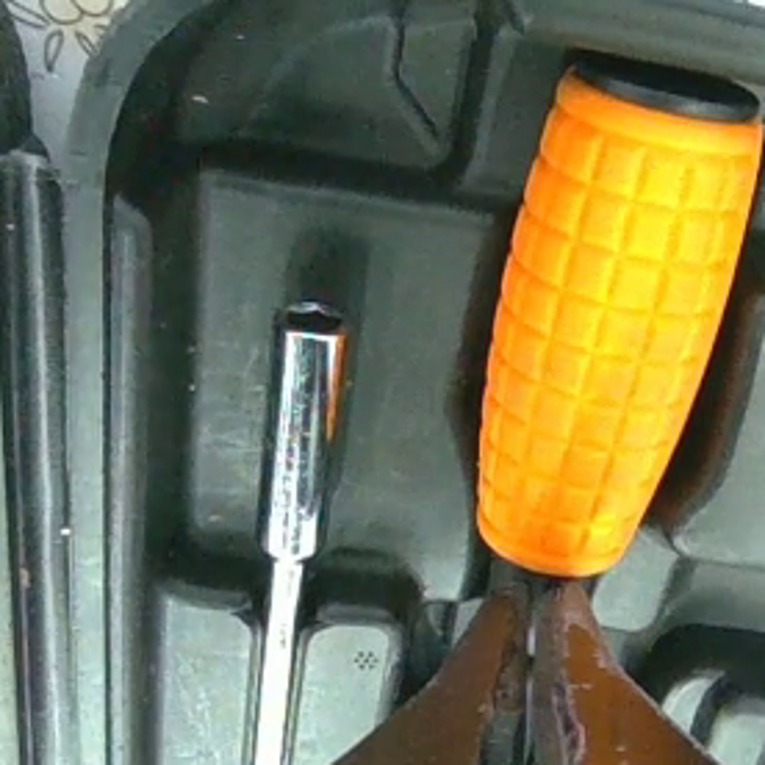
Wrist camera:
the screwdriver at (644, 178) camera distance: 9.6 cm.
approx. length of the screwdriver at (644, 178): 5.2 cm.
the screwdriver at (644, 178) width (real): 2.1 cm.
